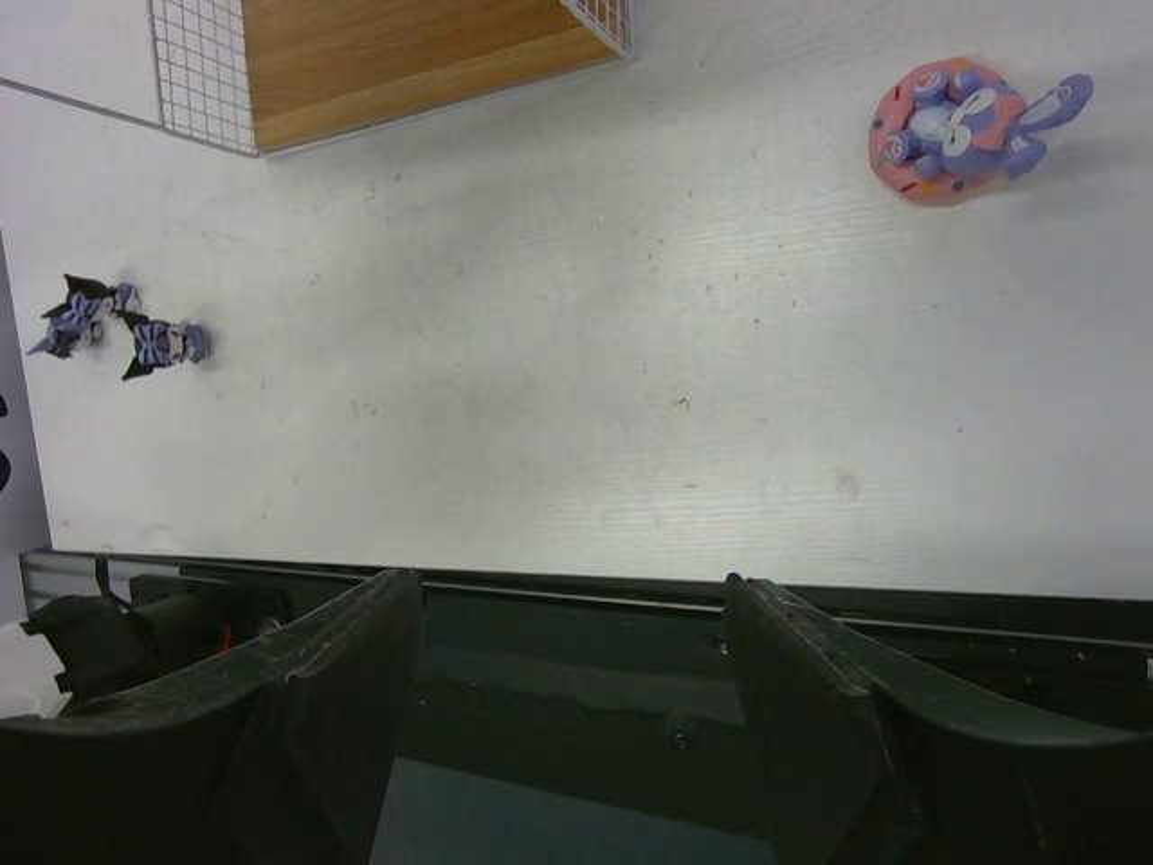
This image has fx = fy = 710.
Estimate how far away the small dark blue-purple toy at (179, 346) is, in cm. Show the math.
Real size ≈ 5.5 cm
Endpoints: (136, 346), (209, 346)
Size in pixels = 209 - 136 = 73 px
Distance from the camera = focal length × real size / size in pixels = 710 × 5.5 / 73 = 53.5 cm
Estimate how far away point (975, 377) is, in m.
0.34
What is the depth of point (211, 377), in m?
0.58
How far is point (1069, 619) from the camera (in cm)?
33.5
